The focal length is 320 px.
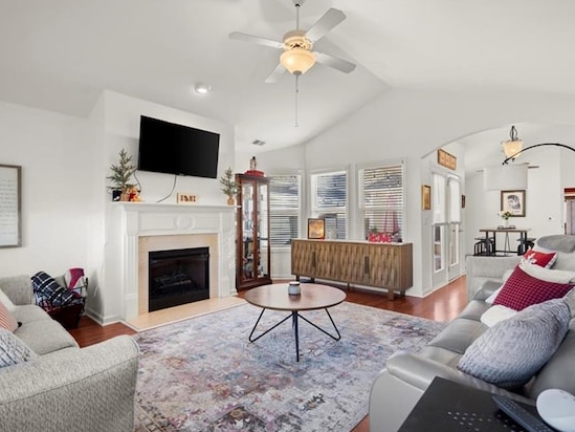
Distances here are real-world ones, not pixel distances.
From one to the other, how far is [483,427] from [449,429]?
90 mm

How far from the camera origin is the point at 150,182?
13.1ft

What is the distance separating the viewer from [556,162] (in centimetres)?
773

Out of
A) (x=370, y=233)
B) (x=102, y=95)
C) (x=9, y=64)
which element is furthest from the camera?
(x=370, y=233)

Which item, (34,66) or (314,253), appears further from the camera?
(314,253)

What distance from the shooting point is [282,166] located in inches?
240

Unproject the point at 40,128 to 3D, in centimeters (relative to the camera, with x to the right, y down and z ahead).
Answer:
(-280, -99, 370)

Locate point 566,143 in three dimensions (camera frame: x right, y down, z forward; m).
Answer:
(6.27, -1.64, 7.24)

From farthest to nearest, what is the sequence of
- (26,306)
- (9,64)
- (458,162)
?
(458,162) > (9,64) > (26,306)

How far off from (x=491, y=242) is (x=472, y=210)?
8.75 feet

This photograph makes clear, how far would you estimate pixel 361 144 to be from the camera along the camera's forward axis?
535cm

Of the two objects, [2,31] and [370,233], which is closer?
[2,31]

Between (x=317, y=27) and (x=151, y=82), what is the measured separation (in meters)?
2.19

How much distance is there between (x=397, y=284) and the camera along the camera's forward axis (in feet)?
15.0

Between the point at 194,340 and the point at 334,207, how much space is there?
344 cm

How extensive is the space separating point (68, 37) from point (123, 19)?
0.52m

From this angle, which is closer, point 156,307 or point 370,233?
point 156,307

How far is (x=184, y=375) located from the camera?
2419mm

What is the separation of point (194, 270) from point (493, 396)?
4.06m

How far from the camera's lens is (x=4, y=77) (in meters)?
3.15

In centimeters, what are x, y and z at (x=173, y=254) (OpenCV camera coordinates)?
(-147, 49, 420)

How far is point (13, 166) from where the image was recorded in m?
3.50

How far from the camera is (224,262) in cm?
471
